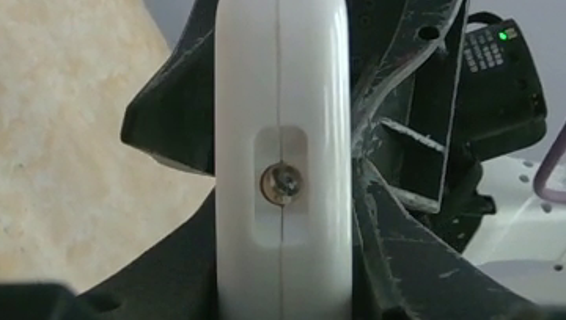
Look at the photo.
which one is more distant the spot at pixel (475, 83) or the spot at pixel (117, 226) The spot at pixel (117, 226).
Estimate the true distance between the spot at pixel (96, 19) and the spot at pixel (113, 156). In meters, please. 0.144 metres.
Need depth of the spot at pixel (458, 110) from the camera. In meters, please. 0.343 metres.
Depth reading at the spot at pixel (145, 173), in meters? 0.625 metres.
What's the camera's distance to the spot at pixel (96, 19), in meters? 0.642 metres.
